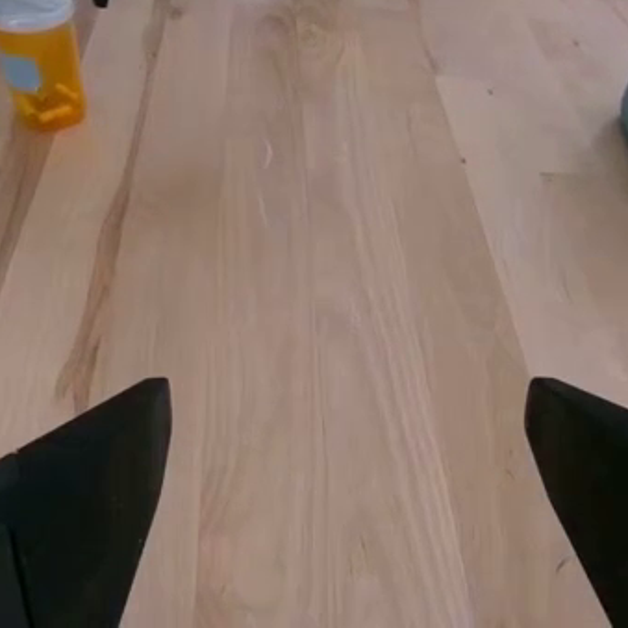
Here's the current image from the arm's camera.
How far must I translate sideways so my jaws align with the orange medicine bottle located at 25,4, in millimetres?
left: 142 mm
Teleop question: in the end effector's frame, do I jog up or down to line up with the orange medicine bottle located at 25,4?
up
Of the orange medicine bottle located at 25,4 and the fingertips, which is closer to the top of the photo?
the orange medicine bottle located at 25,4
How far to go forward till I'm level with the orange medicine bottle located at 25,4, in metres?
~0.229 m
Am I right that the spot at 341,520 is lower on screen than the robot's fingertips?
yes
